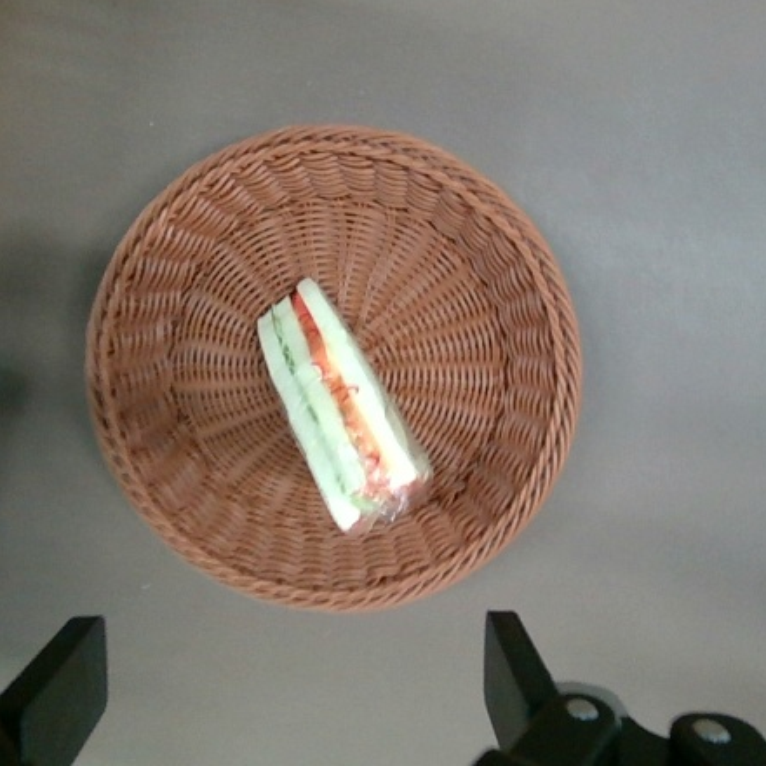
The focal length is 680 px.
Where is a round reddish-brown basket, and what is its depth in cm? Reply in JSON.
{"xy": [178, 263], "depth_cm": 41.4}
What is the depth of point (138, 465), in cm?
41.5
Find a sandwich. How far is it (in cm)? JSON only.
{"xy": [335, 401], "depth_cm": 36.3}
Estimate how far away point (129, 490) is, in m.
0.41
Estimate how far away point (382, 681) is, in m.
0.50
